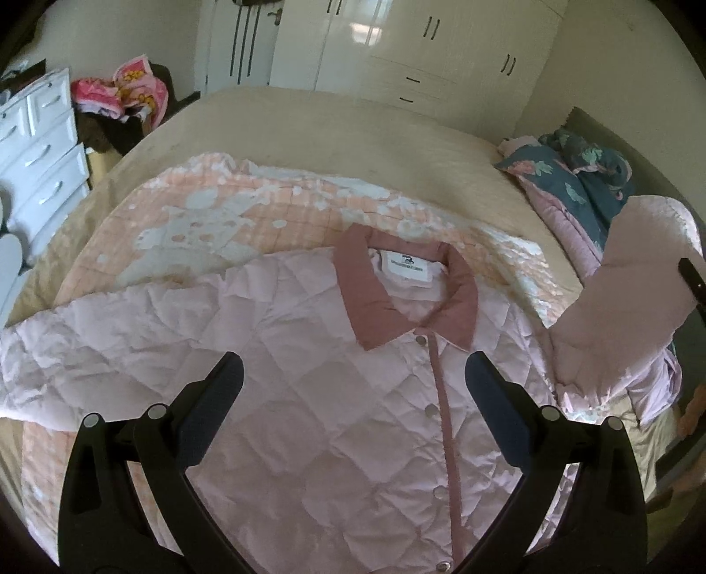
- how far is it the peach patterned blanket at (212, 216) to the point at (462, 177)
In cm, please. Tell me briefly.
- Roughly 77.7 cm.
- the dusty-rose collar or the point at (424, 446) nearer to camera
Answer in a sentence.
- It looks like the point at (424, 446) is nearer.
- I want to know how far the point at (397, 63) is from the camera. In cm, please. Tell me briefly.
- 172.9 cm.
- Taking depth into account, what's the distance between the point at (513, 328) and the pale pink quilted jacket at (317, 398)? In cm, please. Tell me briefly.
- Around 32.9 cm, point to point.
